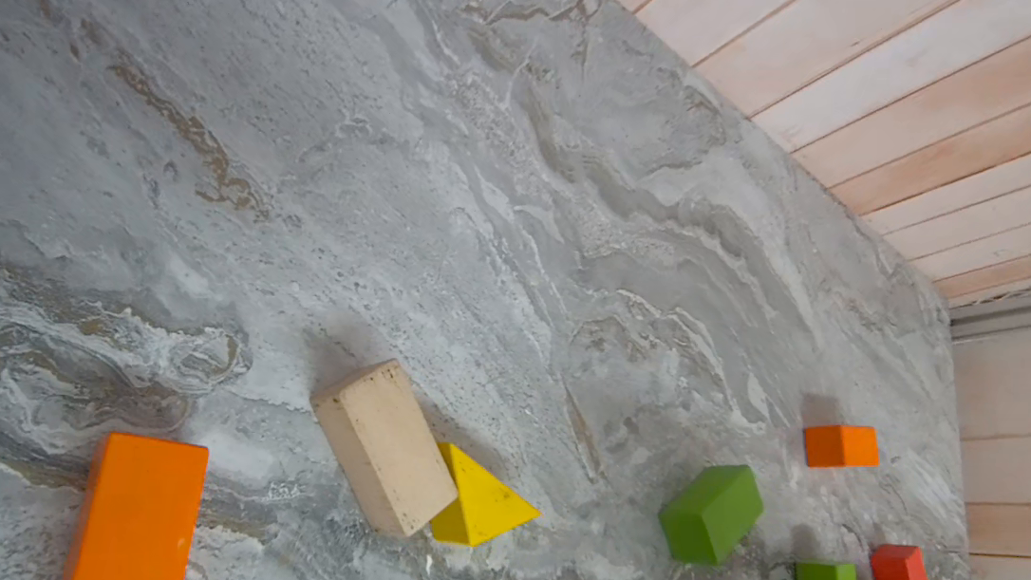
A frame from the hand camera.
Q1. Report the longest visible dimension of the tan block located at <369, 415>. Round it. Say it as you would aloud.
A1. Six centimetres.

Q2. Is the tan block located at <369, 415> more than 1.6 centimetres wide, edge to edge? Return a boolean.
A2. True

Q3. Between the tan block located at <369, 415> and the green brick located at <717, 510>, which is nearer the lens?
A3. The tan block.

